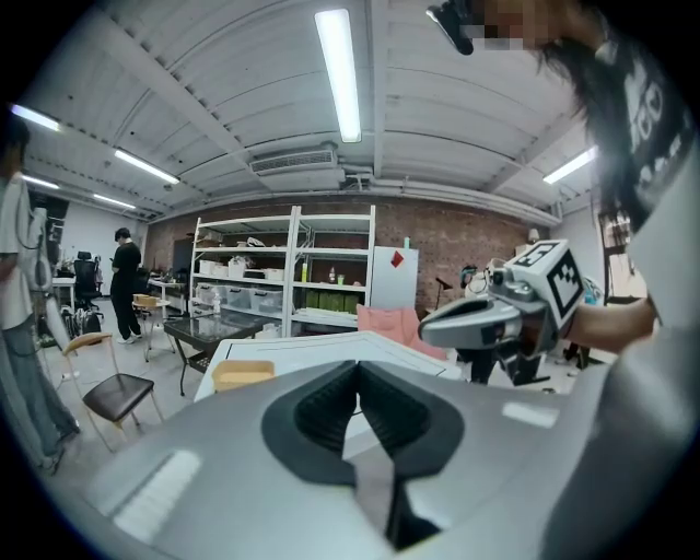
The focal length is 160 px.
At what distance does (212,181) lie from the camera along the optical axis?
97.91 inches

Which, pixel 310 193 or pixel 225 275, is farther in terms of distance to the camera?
pixel 310 193

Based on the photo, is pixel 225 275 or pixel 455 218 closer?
pixel 225 275

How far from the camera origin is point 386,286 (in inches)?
76.78

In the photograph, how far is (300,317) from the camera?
2.028 m

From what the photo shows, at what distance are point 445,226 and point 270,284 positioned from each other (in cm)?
290.8

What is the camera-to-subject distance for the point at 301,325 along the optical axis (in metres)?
2.561

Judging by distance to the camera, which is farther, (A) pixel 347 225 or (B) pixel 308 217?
(A) pixel 347 225

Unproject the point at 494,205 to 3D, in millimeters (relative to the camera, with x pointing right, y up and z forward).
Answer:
(2422, 1295, 2197)

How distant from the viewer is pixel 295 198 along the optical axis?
2741 millimetres

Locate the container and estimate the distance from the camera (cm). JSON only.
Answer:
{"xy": [243, 375], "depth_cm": 40.5}

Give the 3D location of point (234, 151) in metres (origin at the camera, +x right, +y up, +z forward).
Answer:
(-1.670, 1.801, 1.660)

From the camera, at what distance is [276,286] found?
7.179 ft

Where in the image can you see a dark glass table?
(208, 327)

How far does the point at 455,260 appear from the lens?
8.181ft

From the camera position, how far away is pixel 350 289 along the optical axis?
77.73 inches

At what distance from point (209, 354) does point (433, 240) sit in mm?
3056

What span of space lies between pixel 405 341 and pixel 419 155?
98.31 inches

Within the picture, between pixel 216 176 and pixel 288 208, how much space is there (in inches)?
67.62
